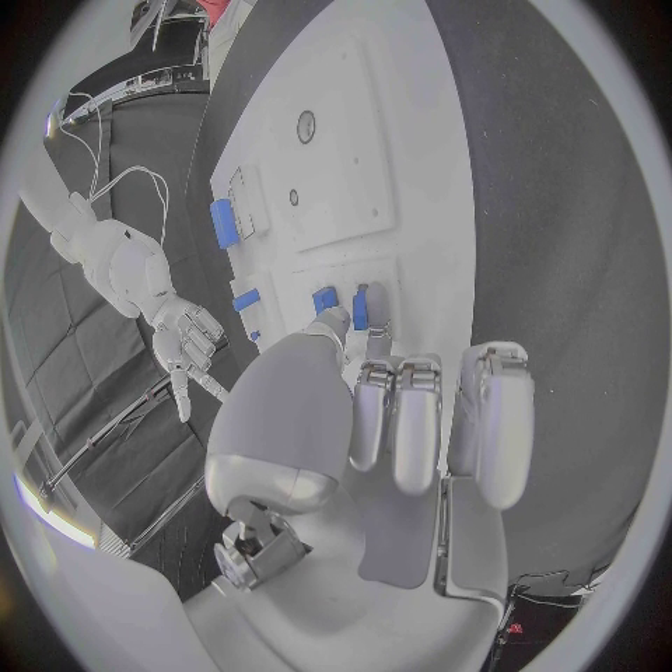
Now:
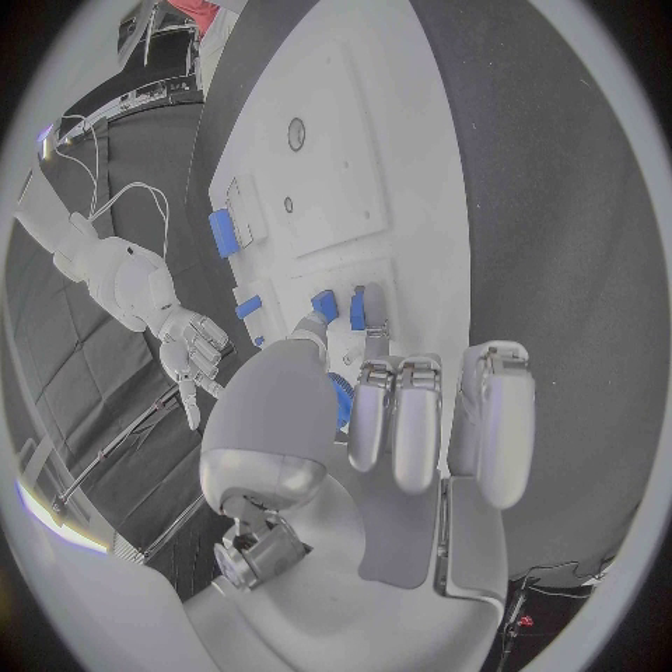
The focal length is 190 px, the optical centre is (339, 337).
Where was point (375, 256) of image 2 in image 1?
[380, 255]
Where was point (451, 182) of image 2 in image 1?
[460, 187]
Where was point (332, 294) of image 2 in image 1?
[334, 291]
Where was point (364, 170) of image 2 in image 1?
[374, 167]
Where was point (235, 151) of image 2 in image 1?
[241, 141]
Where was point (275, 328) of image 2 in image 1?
[272, 323]
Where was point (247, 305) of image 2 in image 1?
[244, 298]
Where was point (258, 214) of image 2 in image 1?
[261, 206]
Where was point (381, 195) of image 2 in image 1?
[389, 194]
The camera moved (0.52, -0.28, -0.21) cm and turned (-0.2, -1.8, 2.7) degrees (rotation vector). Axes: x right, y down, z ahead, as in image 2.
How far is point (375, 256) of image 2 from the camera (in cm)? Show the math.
In image 1: (380, 255)
Lens distortion: too large to triangulate
Depth ≈ 13.6 cm
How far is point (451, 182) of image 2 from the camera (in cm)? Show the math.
In image 1: (460, 187)
Lens distortion: too large to triangulate
Depth ≈ 8.4 cm
